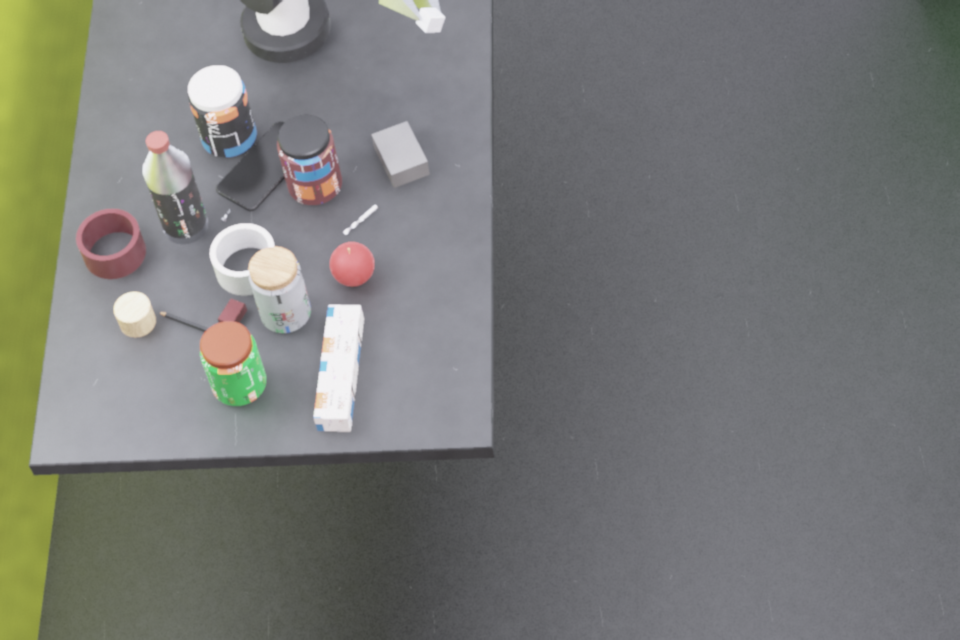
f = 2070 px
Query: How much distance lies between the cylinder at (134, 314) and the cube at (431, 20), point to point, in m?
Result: ~0.58 meters
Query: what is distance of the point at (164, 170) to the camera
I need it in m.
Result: Roughly 2.88 meters.
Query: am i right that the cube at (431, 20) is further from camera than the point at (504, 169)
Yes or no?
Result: no
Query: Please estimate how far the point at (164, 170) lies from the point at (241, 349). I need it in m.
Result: I'd say 0.30 meters.
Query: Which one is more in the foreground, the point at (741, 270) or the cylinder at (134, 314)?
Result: The cylinder at (134, 314), it seems.
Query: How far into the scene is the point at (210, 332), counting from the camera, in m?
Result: 2.79 meters, roughly.
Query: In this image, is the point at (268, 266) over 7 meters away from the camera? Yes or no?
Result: no
